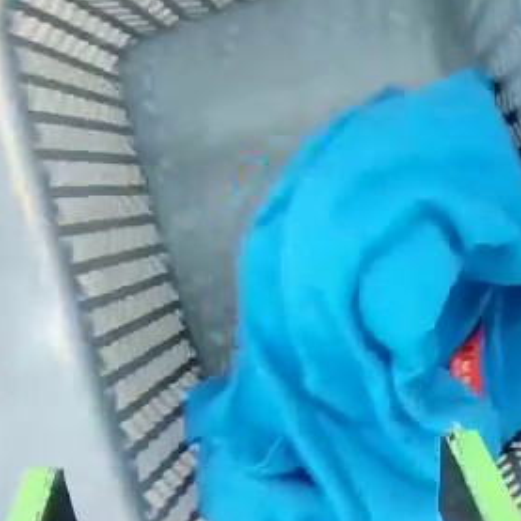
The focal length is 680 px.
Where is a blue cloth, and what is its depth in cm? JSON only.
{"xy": [401, 236], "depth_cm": 26.1}
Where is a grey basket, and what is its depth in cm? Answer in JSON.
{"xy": [175, 68], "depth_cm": 38.4}
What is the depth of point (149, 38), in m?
0.38
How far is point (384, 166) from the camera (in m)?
0.27
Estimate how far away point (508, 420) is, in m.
0.33
